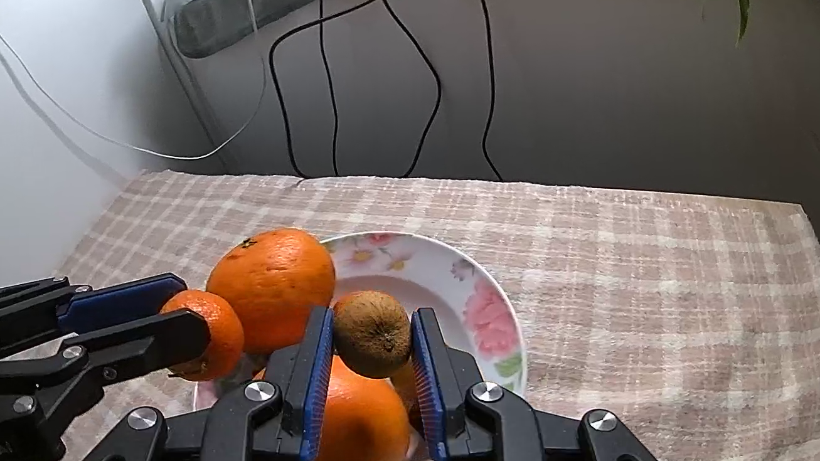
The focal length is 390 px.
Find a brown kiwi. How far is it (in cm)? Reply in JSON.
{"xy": [370, 321], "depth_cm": 11.4}
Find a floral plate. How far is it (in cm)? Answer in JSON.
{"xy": [419, 270], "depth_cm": 22.6}
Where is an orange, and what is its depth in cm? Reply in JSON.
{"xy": [279, 273], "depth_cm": 17.5}
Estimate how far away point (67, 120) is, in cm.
40.9
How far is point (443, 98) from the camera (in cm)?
41.8
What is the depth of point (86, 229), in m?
0.45
